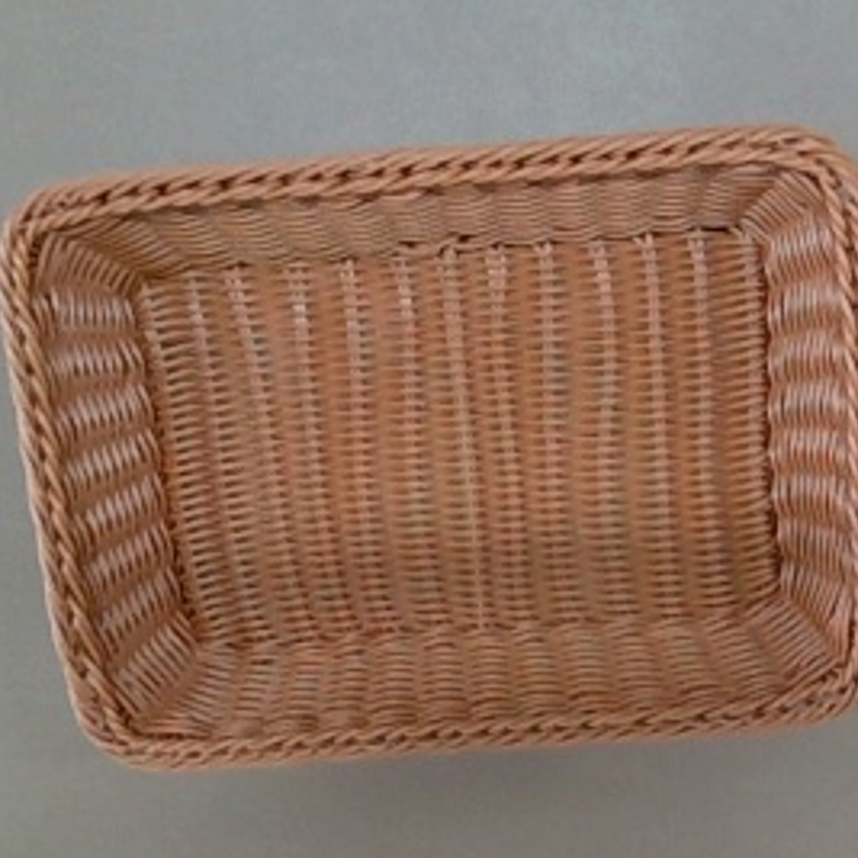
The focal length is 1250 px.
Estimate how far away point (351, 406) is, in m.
0.545
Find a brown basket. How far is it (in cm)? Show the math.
Location: (429, 448)
Edges: (427, 153), (470, 743)
Span in the image = sqrt((470 - 427)**2 + (743 - 153)**2) = 592 px
Actual span ~ 23.5 cm
Distance = focal length * actual span / span in the image = 1250 * 23.5 / 592 = 49.6 cm
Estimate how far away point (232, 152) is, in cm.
52.9
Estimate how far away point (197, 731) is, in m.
0.523
